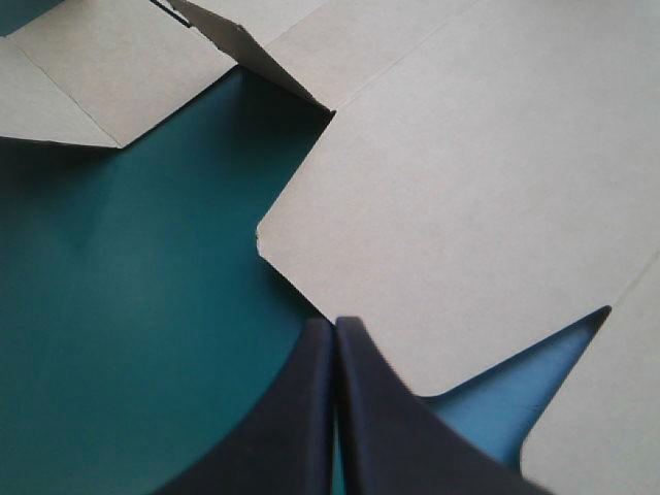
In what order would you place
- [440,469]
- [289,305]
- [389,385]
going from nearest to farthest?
[440,469], [389,385], [289,305]

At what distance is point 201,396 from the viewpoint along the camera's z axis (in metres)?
0.235

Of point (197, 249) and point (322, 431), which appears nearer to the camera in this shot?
point (322, 431)

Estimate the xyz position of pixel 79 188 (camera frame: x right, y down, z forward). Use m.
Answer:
(-0.143, -0.020, 0.299)

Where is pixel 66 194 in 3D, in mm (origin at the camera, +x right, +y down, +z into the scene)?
(-150, -16, 297)

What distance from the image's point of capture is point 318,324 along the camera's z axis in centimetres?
11.3

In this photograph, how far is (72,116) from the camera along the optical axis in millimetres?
321

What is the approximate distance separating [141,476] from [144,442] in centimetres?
1.3

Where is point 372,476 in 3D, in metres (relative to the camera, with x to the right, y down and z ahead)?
(0.006, 0.030, 0.061)

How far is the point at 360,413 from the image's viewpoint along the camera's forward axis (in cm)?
7.8

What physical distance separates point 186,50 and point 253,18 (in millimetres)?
51

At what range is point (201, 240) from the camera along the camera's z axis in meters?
0.277

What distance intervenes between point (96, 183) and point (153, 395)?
132mm

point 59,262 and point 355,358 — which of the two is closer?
point 355,358

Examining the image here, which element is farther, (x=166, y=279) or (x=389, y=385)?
(x=166, y=279)

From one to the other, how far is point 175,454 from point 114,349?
60 millimetres

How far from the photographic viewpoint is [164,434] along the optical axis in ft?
0.746

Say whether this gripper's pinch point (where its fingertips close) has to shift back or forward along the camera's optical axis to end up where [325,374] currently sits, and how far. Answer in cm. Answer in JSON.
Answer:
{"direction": "back", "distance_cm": 2.9}

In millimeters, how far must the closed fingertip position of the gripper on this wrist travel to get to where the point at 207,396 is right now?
136

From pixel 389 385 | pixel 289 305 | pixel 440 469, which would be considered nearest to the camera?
pixel 440 469

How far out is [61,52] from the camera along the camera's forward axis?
1.177ft

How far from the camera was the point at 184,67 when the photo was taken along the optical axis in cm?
34.2

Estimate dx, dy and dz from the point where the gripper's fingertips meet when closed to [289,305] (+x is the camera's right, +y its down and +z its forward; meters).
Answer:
(-0.020, 0.010, 0.131)

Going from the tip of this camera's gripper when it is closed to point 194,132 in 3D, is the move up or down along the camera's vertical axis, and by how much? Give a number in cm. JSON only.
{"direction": "up", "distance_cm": 8.7}

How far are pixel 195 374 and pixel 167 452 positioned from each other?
34 millimetres

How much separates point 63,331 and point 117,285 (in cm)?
3.3

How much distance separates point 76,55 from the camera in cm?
35.6
